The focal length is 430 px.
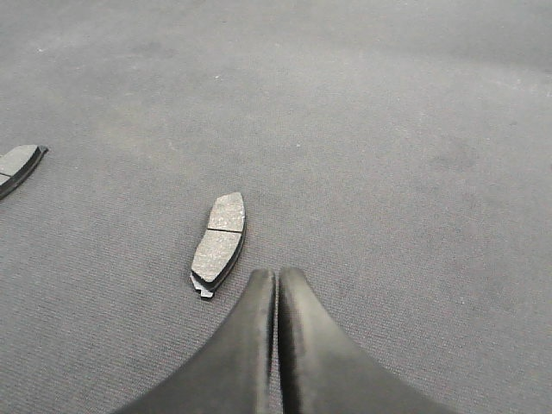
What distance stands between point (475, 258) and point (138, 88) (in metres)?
0.447

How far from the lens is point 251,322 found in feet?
0.284

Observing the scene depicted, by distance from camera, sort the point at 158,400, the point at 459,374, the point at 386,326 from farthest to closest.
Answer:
the point at 386,326 > the point at 459,374 > the point at 158,400

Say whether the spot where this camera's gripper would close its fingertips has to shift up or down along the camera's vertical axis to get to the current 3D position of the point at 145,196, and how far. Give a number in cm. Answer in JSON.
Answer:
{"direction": "up", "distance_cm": 2.7}

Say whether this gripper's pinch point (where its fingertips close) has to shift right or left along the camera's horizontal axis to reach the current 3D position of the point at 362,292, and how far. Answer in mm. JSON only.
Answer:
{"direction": "right", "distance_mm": 72}

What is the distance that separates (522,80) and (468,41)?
0.120m

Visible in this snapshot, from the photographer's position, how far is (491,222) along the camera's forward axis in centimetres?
40.1

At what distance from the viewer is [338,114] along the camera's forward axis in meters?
0.523

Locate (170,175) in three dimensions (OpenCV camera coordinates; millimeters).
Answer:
(-110, -19, 449)

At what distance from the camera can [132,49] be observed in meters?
0.640

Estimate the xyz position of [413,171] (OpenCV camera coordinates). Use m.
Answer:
(0.146, -0.023, 0.451)

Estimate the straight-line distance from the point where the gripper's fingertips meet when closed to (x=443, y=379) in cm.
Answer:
23.9

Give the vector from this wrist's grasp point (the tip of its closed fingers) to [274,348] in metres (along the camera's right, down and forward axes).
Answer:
(0.000, 0.062, 0.133)

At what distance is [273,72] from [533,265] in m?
0.394

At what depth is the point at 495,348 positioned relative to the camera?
1.042ft

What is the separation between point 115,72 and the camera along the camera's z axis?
1.949ft

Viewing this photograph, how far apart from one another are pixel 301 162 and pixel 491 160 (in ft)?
0.668

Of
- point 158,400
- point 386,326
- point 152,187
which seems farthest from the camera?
point 152,187

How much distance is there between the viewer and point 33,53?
0.632 meters

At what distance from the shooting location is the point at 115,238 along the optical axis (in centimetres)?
39.1

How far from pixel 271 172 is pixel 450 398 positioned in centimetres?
25.7

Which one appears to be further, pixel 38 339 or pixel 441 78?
pixel 441 78

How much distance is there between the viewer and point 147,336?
326 mm

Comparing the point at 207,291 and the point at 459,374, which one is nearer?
the point at 459,374

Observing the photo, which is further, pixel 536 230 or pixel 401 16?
pixel 401 16

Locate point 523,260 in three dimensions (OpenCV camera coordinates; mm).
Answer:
(215, 58, 371)

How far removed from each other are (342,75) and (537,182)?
0.276 metres
